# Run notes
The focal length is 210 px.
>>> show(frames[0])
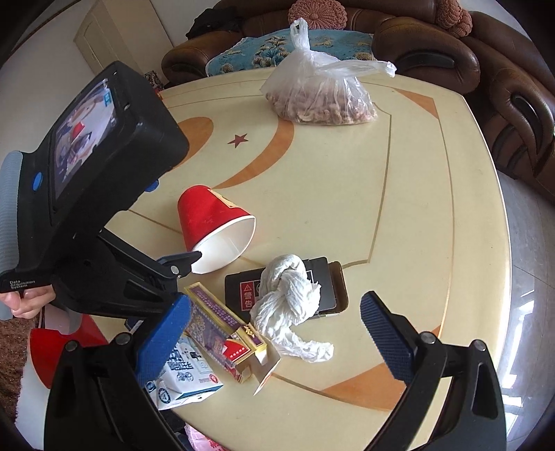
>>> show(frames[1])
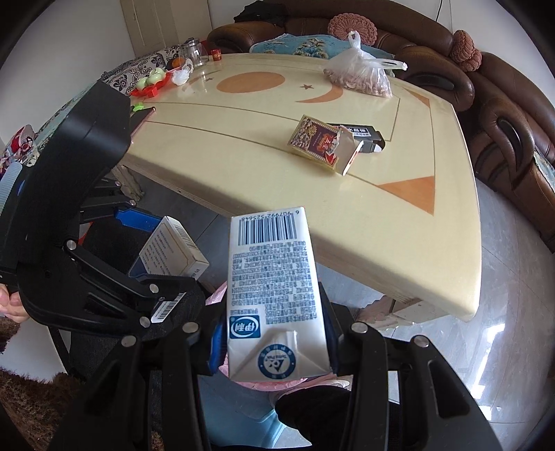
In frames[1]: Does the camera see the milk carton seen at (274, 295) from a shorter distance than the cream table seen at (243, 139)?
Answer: Yes
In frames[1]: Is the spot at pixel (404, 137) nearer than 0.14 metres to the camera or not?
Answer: No
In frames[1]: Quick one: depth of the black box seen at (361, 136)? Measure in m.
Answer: The distance from the camera to the black box seen at (361, 136) is 0.306 metres.
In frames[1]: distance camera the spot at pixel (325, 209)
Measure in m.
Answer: Measured from the camera, the spot at pixel (325, 209) is 0.271 metres away.
